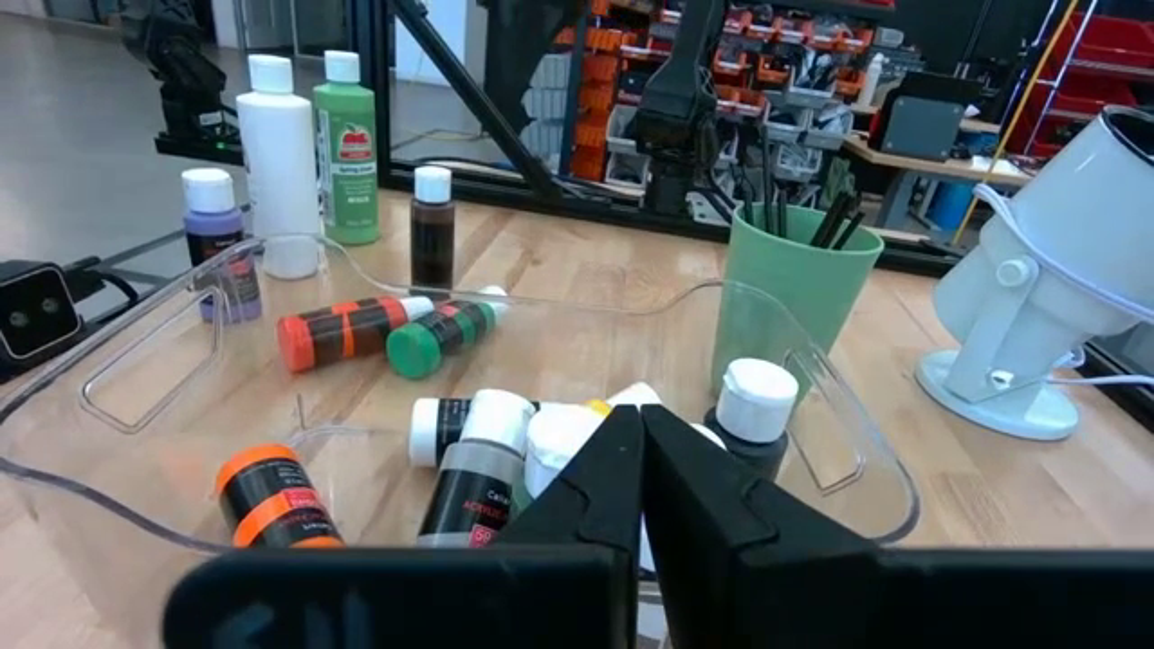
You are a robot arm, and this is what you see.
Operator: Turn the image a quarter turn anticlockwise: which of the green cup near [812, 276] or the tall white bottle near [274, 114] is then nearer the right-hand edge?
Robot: the green cup
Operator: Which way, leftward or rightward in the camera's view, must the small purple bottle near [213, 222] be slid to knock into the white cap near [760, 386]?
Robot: rightward
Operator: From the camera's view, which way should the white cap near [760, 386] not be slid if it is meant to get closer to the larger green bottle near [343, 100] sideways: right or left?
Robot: right
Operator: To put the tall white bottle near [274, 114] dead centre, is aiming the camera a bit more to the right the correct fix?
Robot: no
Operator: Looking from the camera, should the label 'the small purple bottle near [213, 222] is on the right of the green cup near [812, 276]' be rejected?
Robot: yes
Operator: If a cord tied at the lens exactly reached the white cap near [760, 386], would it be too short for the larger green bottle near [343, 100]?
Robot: yes
